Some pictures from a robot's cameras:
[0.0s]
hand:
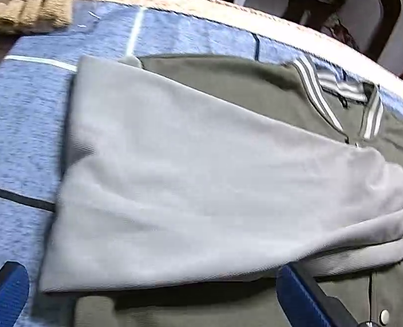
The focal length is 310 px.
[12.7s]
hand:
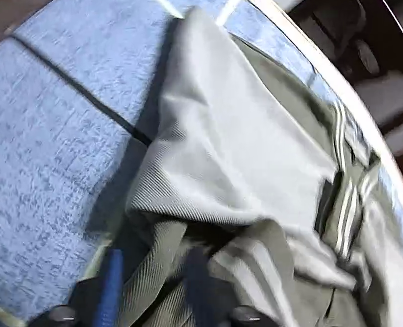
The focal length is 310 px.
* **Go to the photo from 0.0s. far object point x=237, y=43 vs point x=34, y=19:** point x=237, y=43
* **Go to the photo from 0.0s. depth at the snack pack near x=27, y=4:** 29.9 centimetres
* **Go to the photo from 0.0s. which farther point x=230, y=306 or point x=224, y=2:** point x=224, y=2
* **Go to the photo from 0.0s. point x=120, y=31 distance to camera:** 33.5 centimetres
